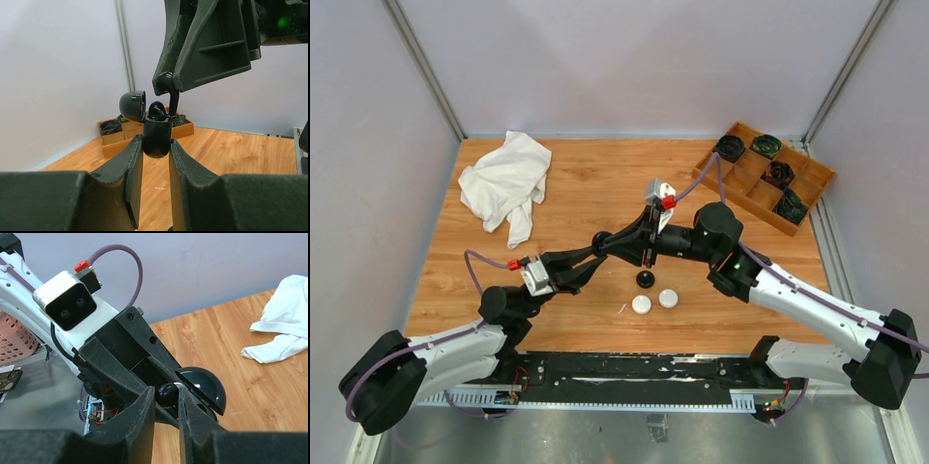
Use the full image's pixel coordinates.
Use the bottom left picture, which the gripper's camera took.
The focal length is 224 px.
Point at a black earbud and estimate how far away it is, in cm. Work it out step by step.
Location: (167, 392)
Edge pixels: (167, 407), (168, 382)
Size in the image = √((168 - 167)² + (407 - 382)²) = 25 px
Physical size ≈ 1.7 cm
Depth = focal length × physical size / size in the image = 224 × 1.7 / 25 = 15.2 cm
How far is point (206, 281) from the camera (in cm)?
69.7
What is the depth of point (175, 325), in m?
0.702
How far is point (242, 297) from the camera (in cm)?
75.0
